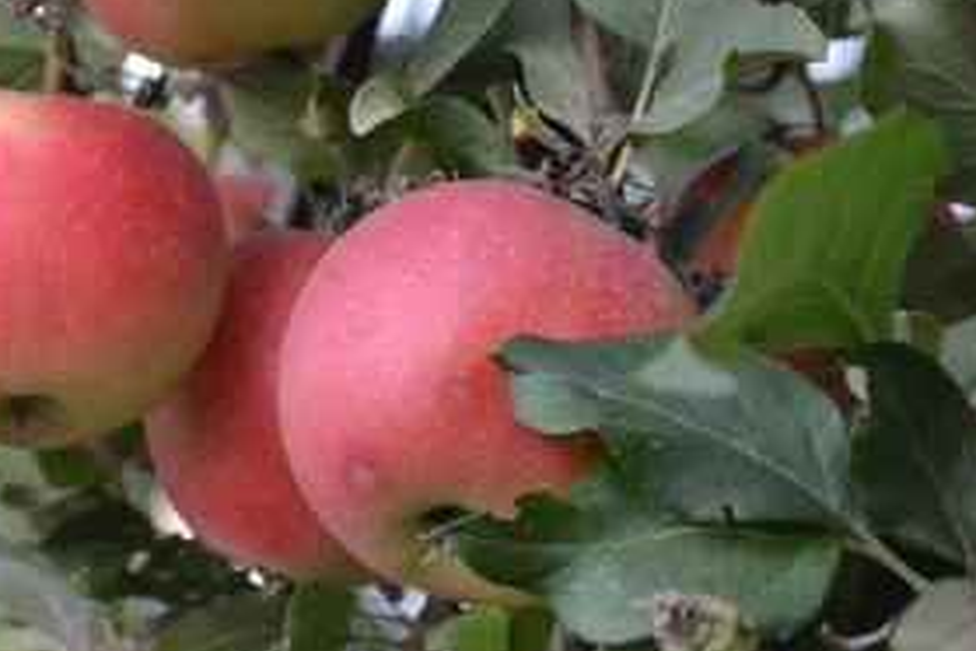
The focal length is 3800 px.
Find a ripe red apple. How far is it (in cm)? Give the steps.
Location: (439, 372)
Opposite edges: (330, 530), (561, 201)
Apparent size = √((561 - 330)² + (530 - 201)²) = 402 px
True size ≈ 7.7 cm
Distance = focal length · true size / apparent size = 3800 · 7.7 / 402 = 72.8 cm
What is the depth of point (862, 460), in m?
0.68
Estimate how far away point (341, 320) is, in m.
0.74
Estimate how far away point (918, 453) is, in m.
0.68
